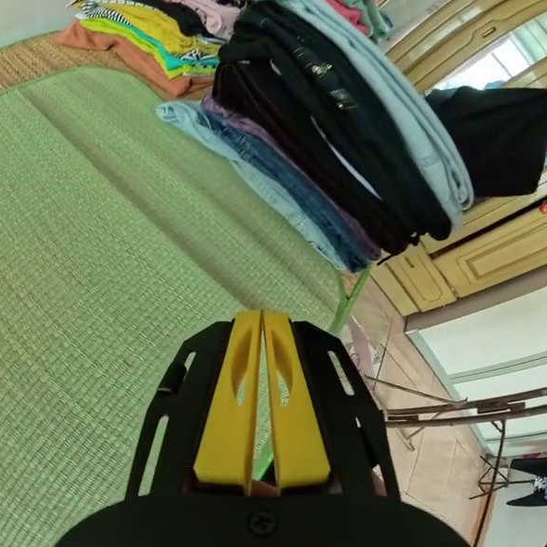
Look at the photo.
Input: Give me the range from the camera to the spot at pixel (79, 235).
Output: 35 centimeters
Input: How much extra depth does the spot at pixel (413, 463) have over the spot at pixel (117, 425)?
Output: 126 centimeters
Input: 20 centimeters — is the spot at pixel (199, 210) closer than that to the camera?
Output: no
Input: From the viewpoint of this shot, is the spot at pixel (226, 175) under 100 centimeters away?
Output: yes
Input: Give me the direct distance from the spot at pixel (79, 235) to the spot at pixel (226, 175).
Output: 33 centimeters
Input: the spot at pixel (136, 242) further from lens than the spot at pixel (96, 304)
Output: yes
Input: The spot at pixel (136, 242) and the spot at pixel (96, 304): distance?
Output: 12 centimeters
